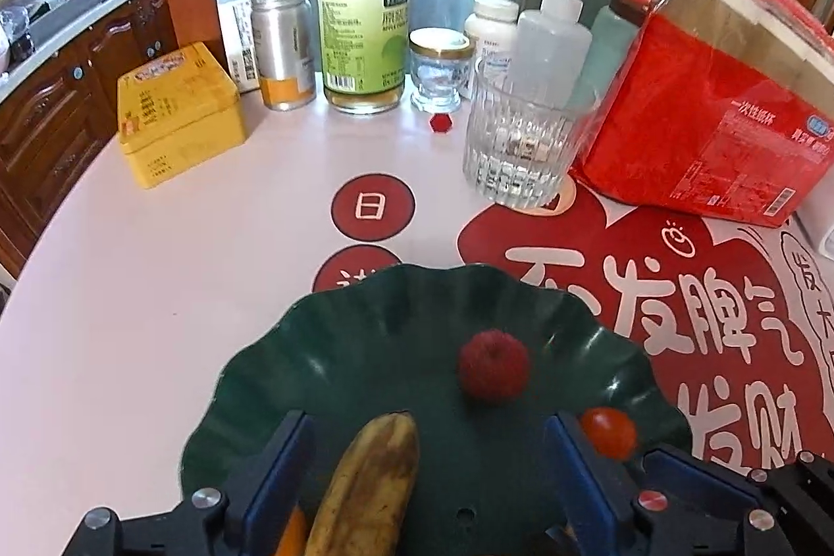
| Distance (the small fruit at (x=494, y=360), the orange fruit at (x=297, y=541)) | 11 centimetres |
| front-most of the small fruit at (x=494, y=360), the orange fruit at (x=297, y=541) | the orange fruit |
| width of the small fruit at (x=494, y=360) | 3 centimetres |
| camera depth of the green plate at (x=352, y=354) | 19 centimetres |
